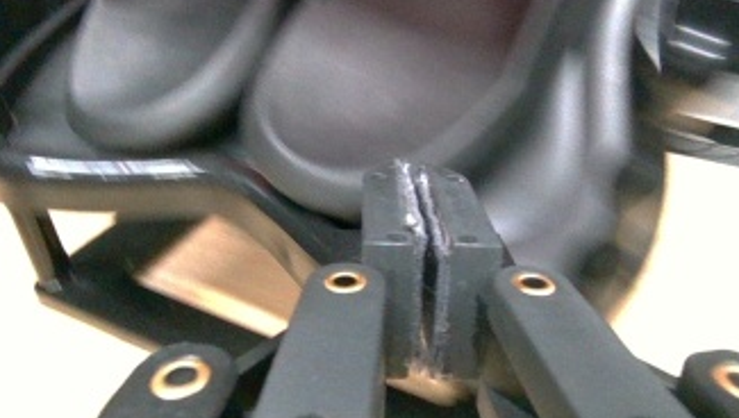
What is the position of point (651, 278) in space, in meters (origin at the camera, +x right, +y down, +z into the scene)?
(0.175, 0.043, 0.308)

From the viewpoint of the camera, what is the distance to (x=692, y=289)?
30.1 centimetres

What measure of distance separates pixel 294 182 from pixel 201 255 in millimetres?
164

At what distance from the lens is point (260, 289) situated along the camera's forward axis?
0.933 feet

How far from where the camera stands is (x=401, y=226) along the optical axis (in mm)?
89

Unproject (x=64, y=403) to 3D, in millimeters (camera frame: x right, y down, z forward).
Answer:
(-136, 87, 224)

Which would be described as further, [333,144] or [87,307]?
[87,307]

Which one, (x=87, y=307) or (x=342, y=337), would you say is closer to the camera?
(x=342, y=337)

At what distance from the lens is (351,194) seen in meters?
0.159

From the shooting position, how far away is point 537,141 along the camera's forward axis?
0.175 metres

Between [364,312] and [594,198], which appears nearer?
[364,312]

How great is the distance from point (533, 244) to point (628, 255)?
0.030m

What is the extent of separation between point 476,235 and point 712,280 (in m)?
0.302

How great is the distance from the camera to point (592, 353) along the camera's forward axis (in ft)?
0.191

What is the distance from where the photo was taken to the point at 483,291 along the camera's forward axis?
79 mm

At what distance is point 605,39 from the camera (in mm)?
193

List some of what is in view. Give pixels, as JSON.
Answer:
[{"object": "shoes", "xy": [344, 62]}]

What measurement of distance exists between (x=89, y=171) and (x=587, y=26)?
0.200 metres
